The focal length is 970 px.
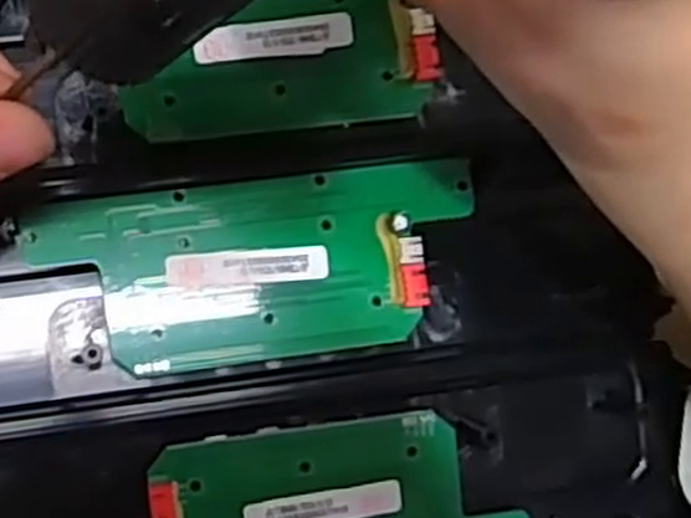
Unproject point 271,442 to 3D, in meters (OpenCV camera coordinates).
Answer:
(-0.023, 0.056, 0.290)

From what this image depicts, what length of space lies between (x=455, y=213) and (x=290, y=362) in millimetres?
69

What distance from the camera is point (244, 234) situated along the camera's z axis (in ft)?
0.957

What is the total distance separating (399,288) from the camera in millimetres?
299

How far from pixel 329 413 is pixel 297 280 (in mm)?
44

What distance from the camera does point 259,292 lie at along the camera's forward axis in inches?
11.40

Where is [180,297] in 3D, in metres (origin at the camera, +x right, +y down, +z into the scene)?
(-0.049, 0.011, 0.284)

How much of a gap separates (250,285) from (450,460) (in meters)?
0.083

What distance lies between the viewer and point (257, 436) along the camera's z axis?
0.956 ft

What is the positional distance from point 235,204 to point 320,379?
0.198 ft

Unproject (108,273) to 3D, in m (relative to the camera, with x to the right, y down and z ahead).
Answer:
(-0.070, 0.004, 0.280)

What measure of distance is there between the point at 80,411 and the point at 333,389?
0.258 feet

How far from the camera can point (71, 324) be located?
0.926ft

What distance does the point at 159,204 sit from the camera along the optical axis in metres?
0.286

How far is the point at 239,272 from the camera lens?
0.948 ft

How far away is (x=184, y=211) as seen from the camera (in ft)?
0.943

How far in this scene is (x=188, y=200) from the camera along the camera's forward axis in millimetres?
289
